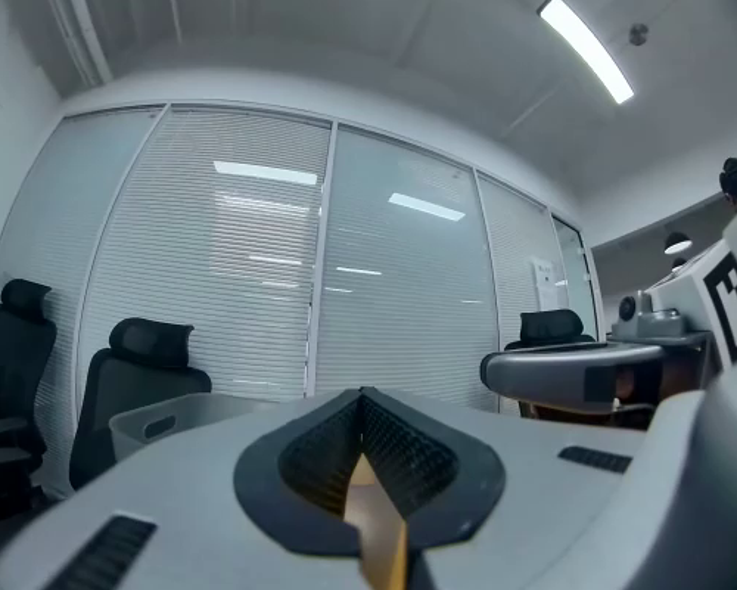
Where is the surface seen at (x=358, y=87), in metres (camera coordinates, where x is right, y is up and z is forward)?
(-0.051, 1.558, 1.271)

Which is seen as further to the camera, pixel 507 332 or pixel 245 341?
pixel 507 332

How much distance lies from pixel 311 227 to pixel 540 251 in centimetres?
181.0

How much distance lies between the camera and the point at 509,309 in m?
1.317

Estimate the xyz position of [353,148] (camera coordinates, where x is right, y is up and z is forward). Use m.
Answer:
(-0.083, 0.862, 1.141)

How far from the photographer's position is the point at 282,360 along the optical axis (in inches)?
33.35

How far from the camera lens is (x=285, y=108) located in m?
1.009

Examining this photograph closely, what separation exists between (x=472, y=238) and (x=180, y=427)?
153.8 cm

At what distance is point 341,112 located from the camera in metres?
1.158

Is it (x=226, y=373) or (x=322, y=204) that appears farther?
(x=322, y=204)

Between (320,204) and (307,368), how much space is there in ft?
2.480

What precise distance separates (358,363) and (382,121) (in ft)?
4.970

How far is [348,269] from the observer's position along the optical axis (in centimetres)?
100.3

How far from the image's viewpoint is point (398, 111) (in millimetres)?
1341

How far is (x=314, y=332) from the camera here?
35.32 inches

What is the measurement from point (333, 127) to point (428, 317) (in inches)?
48.01

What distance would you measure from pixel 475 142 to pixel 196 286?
2.252 meters

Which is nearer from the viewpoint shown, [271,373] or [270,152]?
[271,373]

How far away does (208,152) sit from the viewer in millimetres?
850

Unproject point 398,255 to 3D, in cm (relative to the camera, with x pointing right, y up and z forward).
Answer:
(15.4, 19.6, 110.4)

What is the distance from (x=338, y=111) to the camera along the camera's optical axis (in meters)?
1.153
